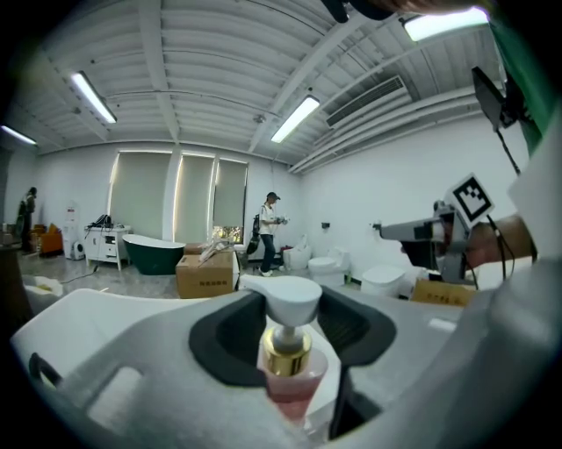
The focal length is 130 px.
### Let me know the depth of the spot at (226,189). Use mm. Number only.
2872

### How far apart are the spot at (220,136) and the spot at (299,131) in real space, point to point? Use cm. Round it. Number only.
165

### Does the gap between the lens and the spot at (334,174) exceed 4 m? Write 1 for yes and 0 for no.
0

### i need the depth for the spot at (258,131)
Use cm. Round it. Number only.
212

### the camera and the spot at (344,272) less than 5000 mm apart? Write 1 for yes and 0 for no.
1

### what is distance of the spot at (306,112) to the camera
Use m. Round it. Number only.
1.46

